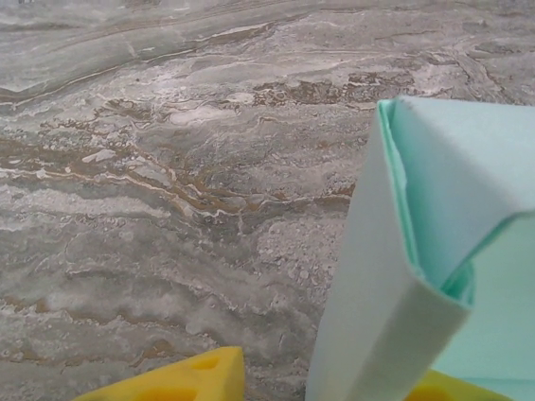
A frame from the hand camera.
Give the horizontal offset in the image from the fingertips to the paper box at column 466, row 215.

right by 0.8 inches

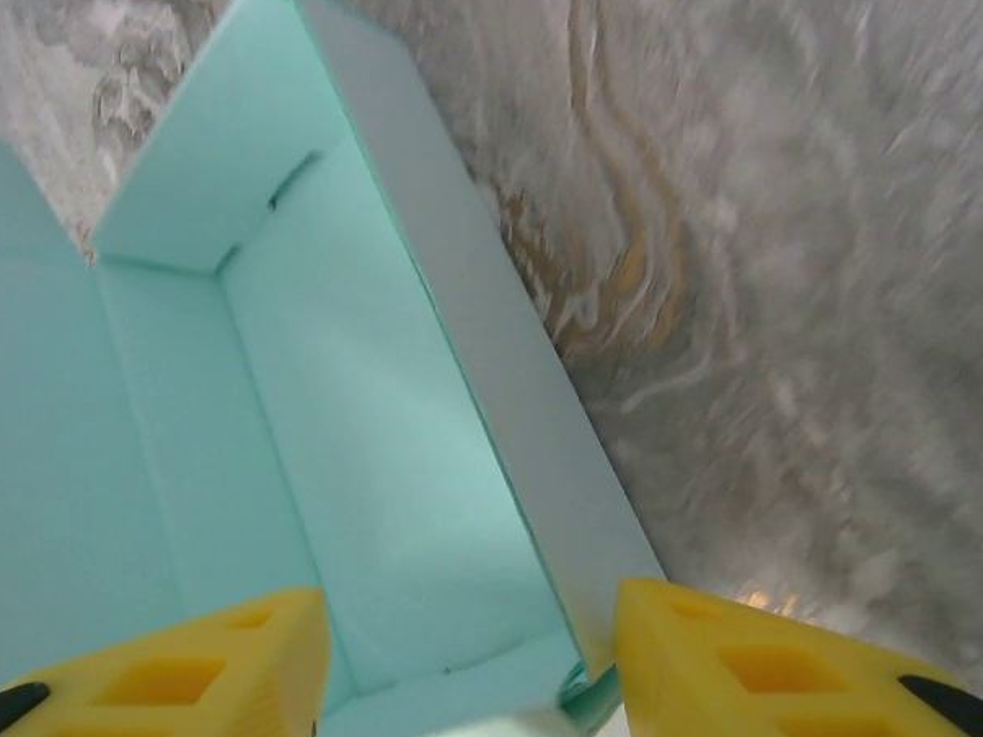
Give the horizontal offset in the image from the fingertips to the paper box at column 300, row 382.
a) left by 1.8 inches b) right by 1.8 inches

a)

